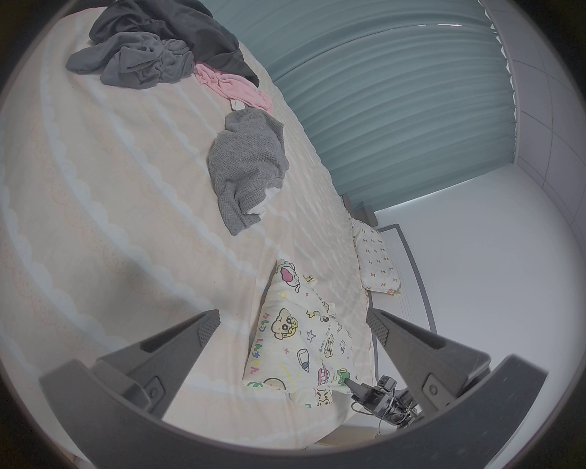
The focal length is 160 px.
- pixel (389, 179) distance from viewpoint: 58.2 inches.
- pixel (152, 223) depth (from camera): 5.1 inches.
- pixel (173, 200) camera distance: 6.2 inches.
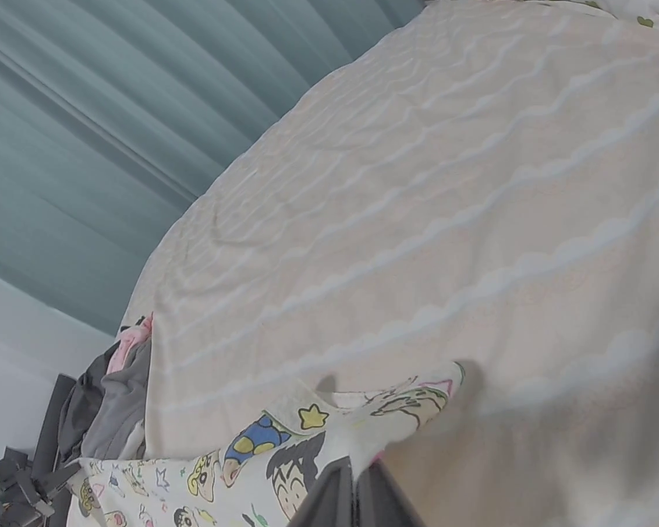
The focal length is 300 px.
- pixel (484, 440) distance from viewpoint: 5.2 inches.
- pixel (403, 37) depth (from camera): 25.9 inches.
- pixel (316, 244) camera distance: 14.0 inches.
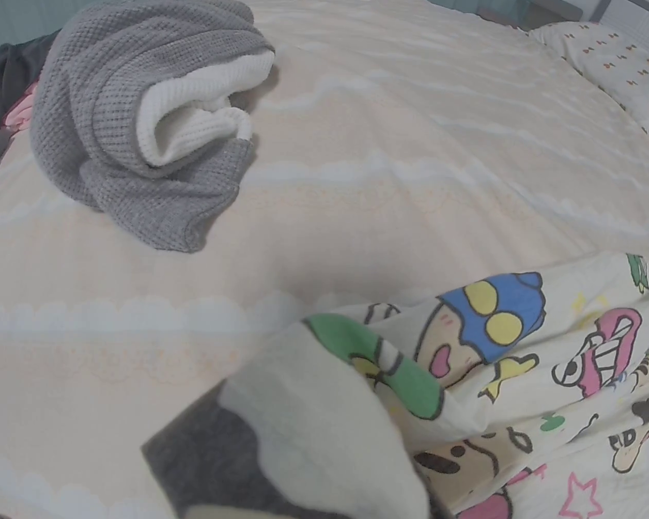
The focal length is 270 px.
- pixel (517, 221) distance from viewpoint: 4.7 inches.
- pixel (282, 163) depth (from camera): 5.6 inches.
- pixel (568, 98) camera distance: 12.0 inches.
